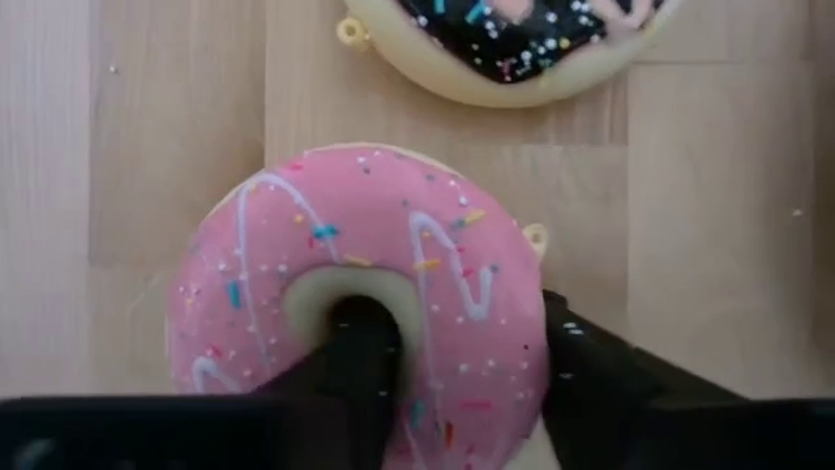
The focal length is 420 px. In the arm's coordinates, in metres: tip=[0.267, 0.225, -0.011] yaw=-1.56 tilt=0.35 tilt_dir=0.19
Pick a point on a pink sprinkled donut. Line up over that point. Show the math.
Pink sprinkled donut: at (365, 261)
Spot straight below the gripper: (460, 308)
Offset right in the image ≈ -0.018 m
Offset up in the image ≈ 0.014 m
Image right, in the arm's axes = (cos(yaw), sin(yaw)) = (cos(-1.56), sin(-1.56)) = (0.011, -1.000)
Image up, in the arm's axes = (-sin(yaw), cos(yaw)) = (1.000, 0.011)
Move = offset right × image right + offset up × image up = -0.018 × (0.011, -1.000) + 0.014 × (1.000, 0.011) = (0.014, 0.018) m
Target = tip + move = (0.267, 0.225) + (0.014, 0.018) = (0.281, 0.243) m
Length of the move = √(0.014² + 0.018²) = 0.023 m
Lined up already (within 0.02 m)? 0.023 ≥ 0.02, so no
